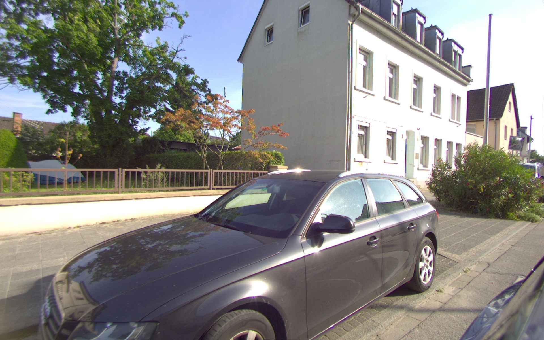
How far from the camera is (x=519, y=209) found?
868 cm

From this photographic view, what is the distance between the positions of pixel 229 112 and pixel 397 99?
979 centimetres

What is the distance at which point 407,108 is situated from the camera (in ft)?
49.6

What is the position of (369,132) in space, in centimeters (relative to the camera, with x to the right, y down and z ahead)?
(467, -154, 1303)

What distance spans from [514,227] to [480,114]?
27.5m

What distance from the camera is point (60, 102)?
50.9ft

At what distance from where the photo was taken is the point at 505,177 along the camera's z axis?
9248 millimetres

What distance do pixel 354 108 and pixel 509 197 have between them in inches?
238

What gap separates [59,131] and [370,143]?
22.3 meters

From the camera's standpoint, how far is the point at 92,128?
16.9 metres

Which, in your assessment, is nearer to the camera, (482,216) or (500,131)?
(482,216)

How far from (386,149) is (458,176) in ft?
13.5

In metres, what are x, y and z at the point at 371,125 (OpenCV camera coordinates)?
(4.75, -1.85, 13.01)

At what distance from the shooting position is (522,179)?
894cm

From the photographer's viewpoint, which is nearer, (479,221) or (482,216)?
(479,221)

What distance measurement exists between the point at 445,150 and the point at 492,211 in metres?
11.2

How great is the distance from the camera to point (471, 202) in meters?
9.18

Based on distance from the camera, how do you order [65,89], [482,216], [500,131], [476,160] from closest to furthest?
1. [482,216]
2. [476,160]
3. [65,89]
4. [500,131]

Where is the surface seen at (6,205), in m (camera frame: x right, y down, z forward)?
(-4.93, 0.71, 5.30)

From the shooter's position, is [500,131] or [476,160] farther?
[500,131]

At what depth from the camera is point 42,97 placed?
20.3m

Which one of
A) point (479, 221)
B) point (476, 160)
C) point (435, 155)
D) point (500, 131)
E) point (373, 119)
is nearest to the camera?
point (479, 221)

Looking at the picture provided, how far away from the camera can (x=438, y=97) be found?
59.7ft
